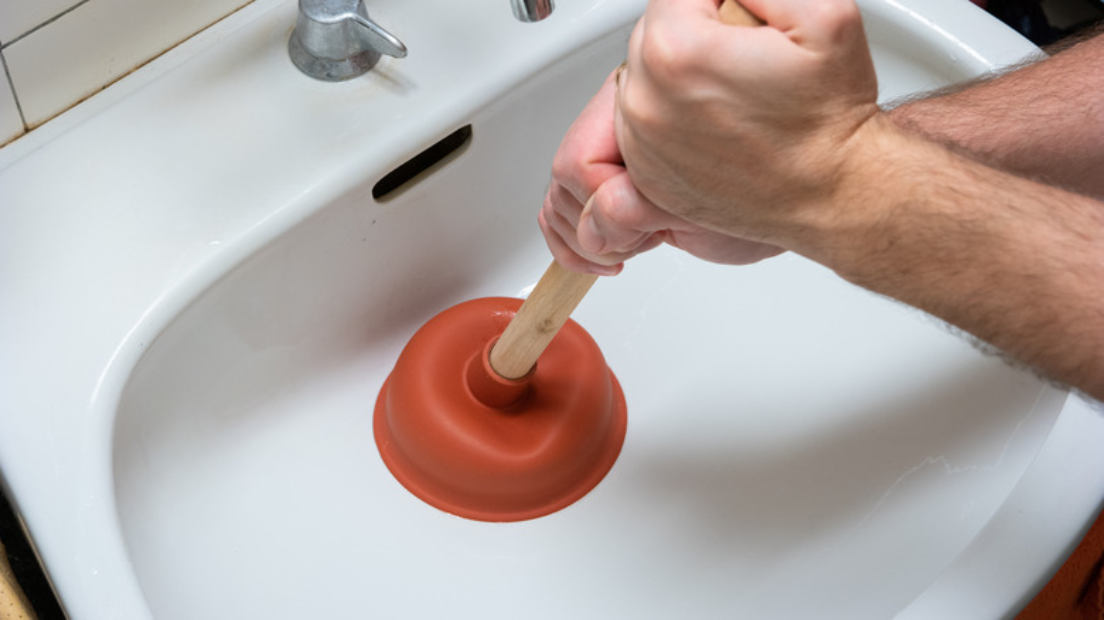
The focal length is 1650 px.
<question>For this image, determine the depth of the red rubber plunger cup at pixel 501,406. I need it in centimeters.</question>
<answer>about 90.9 centimeters</answer>
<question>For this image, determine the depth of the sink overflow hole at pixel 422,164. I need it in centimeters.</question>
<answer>about 92.7 centimeters</answer>
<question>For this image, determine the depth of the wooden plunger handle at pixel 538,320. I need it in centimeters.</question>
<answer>about 84.3 centimeters</answer>
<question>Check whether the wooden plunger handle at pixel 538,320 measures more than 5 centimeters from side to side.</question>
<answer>nope</answer>
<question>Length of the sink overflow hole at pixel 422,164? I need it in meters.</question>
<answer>about 0.066 meters</answer>
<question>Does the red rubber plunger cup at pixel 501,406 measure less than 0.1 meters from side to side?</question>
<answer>nope</answer>
